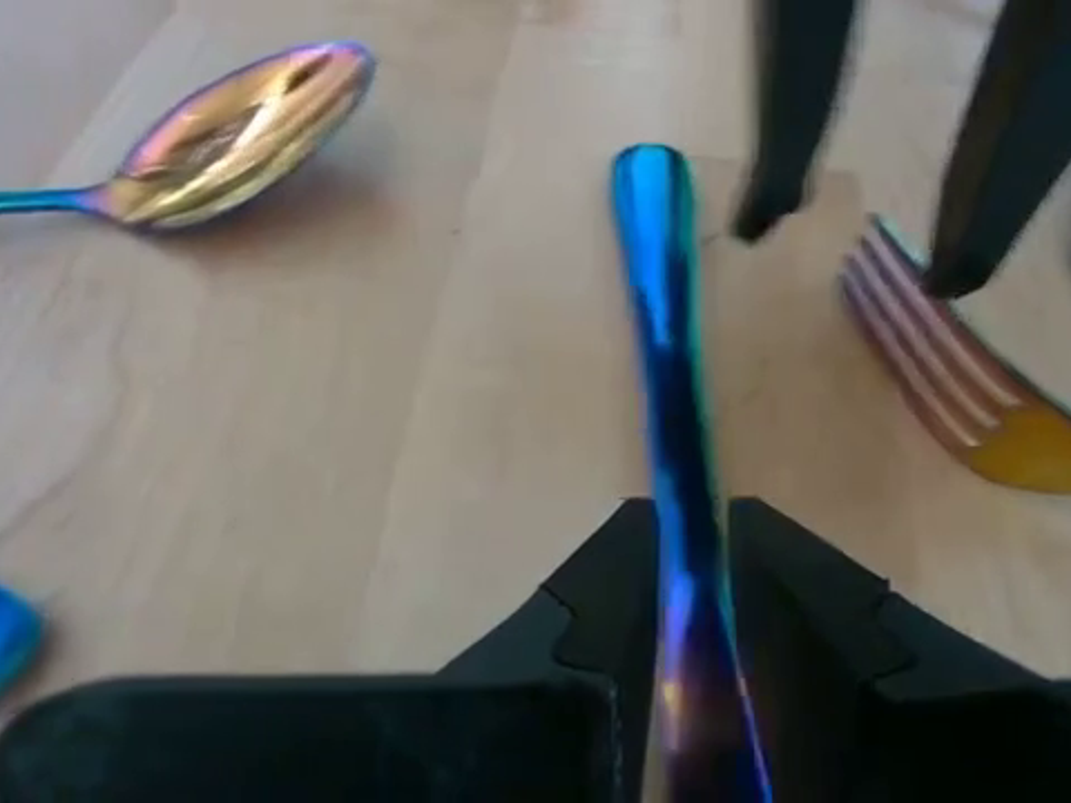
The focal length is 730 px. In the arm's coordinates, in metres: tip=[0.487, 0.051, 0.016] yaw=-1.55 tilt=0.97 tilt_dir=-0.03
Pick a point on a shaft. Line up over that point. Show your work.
Shaft: pixel (677, 482)
Where the gripper would land: (694, 557)
Gap right in the image ≈ -0.002 m
Gap up in the image ≈ 0.014 m
Image right, in the arm's axes = (cos(yaw), sin(yaw)) = (cos(-1.55), sin(-1.55)) = (0.021, -1.000)
Image up, in the arm's axes = (-sin(yaw), cos(yaw)) = (1.000, 0.021)
Move = gap right × image right + gap up × image up = -0.002 × (0.021, -1.000) + 0.014 × (1.000, 0.021) = (0.014, 0.002) m
Goal = tip + move = (0.487, 0.051) + (0.014, 0.002) = (0.501, 0.053) m
Length of the move = √(0.014² + 0.002²) = 0.014 m
Lined up to begin with (within 0.02 m)? 0.014 < 0.02, so yes
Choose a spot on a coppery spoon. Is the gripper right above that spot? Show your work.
Coppery spoon: pixel (251, 123)
Where the gripper would land: (694, 557)
Gap right in the image ≈ -0.091 m
Gap up in the image ≈ 0.087 m
Image right, in the arm's axes = (cos(yaw), sin(yaw)) = (cos(-1.55), sin(-1.55)) = (0.021, -1.000)
Image up, in the arm's axes = (-sin(yaw), cos(yaw)) = (1.000, 0.021)
Move = gap right × image right + gap up × image up = -0.091 × (0.021, -1.000) + 0.087 × (1.000, 0.021) = (0.085, 0.093) m
Goal = tip + move = (0.487, 0.051) + (0.085, 0.093) = (0.572, 0.144) m
Length of the move = √(0.085² + 0.093²) = 0.126 m
Lined up (within 0.02 m)? 0.126 ≥ 0.02, so no
